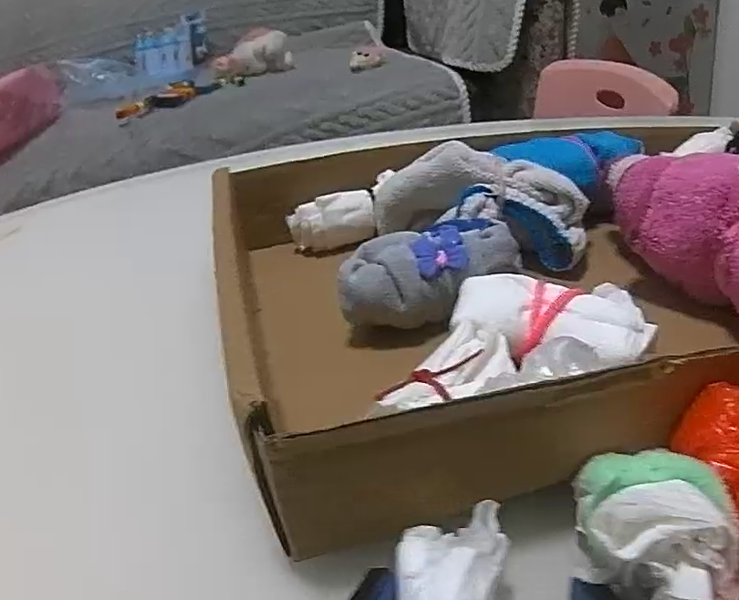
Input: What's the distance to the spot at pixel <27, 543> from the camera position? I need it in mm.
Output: roughly 194 millimetres
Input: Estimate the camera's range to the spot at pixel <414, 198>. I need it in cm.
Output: roughly 30.4 centimetres
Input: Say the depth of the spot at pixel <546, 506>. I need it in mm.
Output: roughly 183 millimetres
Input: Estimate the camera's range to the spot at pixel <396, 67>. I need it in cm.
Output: roughly 125.3 centimetres
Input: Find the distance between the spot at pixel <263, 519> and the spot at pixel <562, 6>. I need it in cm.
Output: roughly 119.5 centimetres
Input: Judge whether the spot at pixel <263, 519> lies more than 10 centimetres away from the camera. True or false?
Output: true
